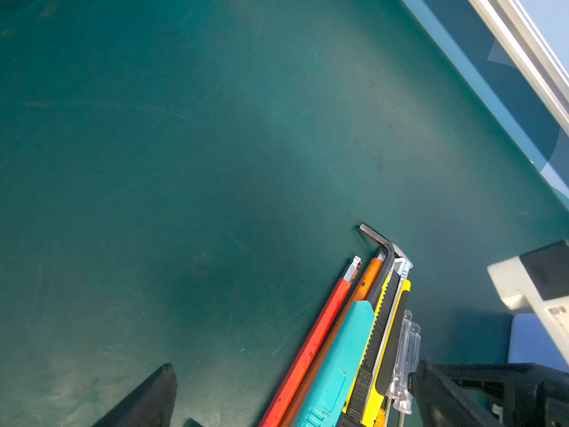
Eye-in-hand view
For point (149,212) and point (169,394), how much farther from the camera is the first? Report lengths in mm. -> 77
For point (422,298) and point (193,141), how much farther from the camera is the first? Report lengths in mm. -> 51
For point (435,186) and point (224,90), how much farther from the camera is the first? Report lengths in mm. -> 81
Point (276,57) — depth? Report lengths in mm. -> 247
